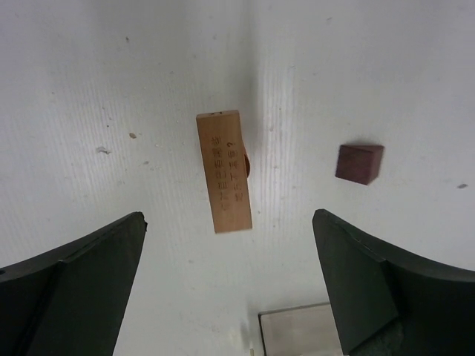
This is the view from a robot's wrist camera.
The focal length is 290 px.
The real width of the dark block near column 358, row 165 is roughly 3.5 cm.
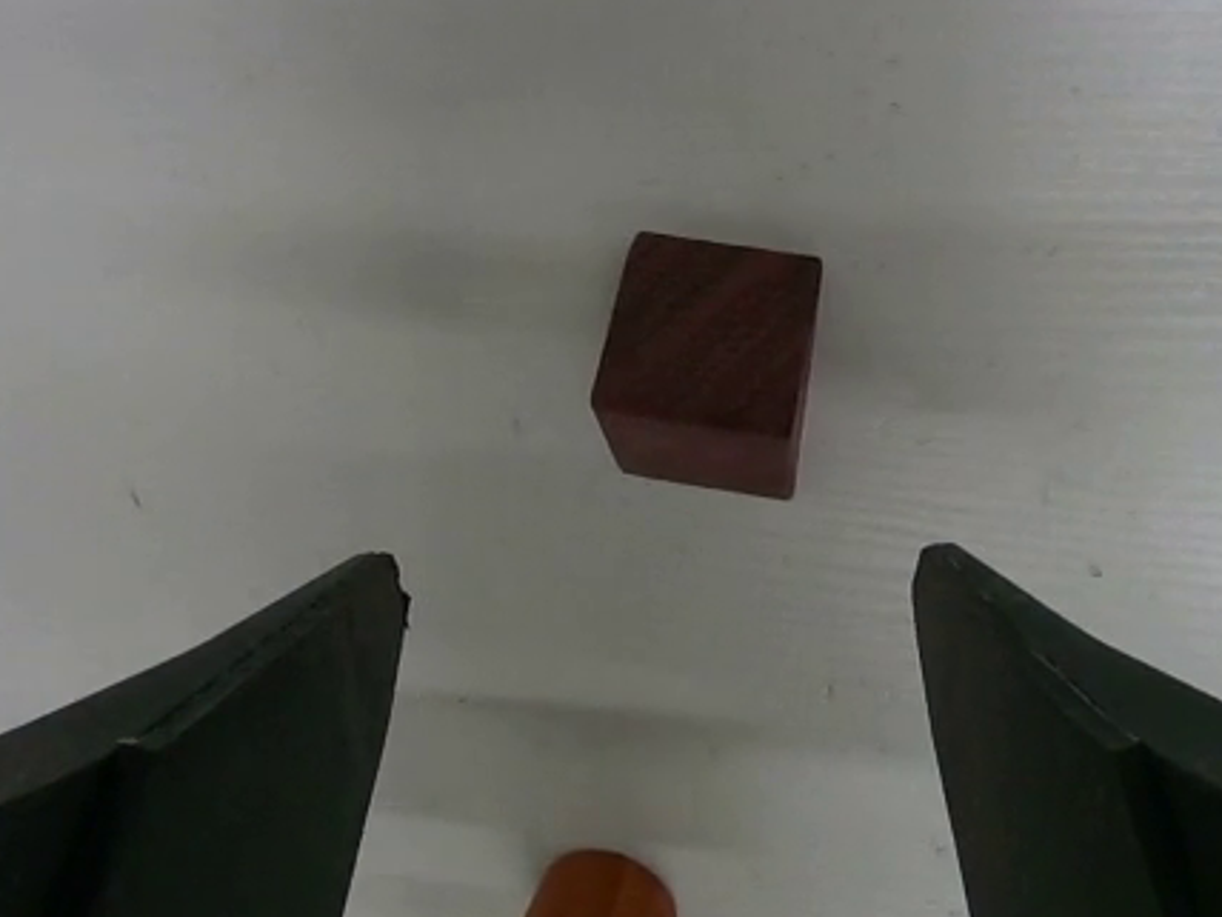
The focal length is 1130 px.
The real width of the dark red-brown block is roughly 2.9 cm.
